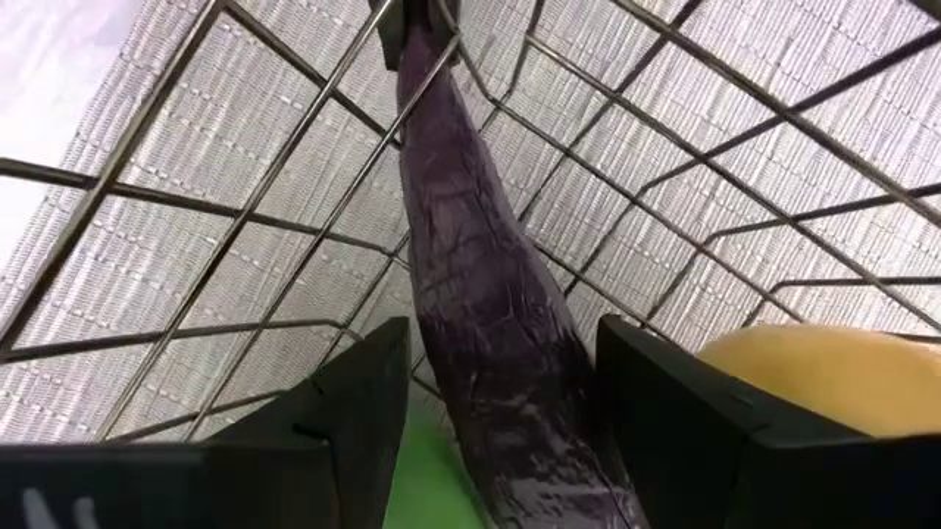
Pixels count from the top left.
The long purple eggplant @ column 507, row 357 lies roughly 1.6 cm from the fingertips.
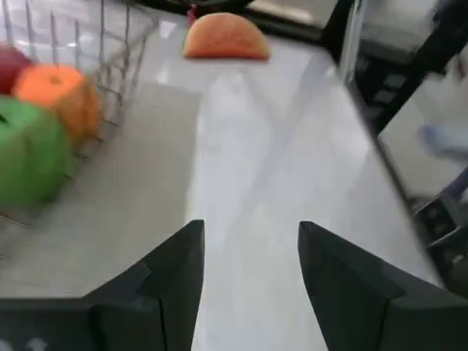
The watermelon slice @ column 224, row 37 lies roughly 43.8 cm from the fingertips.
